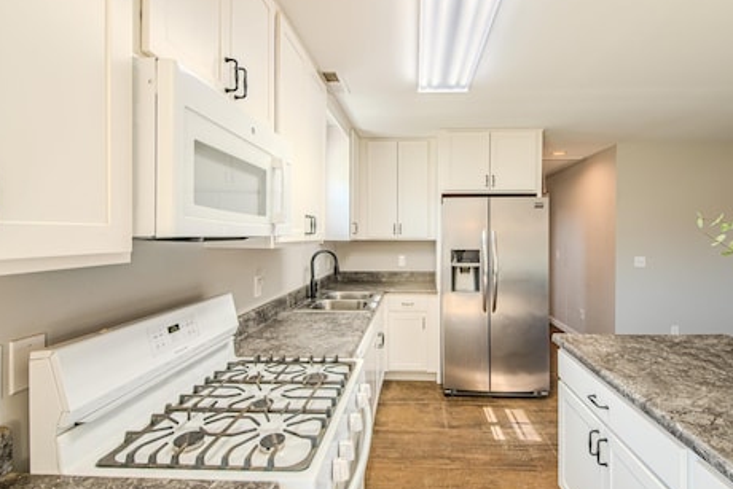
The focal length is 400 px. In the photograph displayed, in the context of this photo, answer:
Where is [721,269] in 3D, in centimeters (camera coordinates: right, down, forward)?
(377, 27, 403)

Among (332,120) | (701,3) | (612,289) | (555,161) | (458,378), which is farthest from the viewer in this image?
(555,161)

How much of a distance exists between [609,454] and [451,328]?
2.09m

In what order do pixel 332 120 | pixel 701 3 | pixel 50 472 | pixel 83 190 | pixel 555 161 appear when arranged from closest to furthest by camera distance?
pixel 83 190, pixel 50 472, pixel 701 3, pixel 332 120, pixel 555 161

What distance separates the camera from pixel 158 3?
0.93m

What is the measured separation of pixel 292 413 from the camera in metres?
1.11

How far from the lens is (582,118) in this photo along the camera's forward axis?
3264mm

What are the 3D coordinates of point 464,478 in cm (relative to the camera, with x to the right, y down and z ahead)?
(57, 133, 226)

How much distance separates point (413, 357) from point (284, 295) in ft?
5.39

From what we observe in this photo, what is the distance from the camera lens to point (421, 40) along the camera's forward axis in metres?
1.94

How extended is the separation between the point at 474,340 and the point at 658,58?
242 centimetres

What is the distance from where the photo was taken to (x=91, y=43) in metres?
0.75

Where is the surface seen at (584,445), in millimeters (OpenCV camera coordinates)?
(959, 879, 1714)

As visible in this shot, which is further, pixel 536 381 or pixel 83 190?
pixel 536 381

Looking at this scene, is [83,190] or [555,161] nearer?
[83,190]

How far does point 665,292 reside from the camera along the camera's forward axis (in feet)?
13.4

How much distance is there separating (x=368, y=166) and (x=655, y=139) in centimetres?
295

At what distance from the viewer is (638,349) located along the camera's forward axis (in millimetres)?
1716

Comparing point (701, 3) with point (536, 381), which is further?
point (536, 381)

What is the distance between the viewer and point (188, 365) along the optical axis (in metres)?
1.34

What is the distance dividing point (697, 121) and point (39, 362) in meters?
4.48

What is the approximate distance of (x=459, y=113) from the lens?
3.20 metres

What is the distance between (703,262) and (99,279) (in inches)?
204
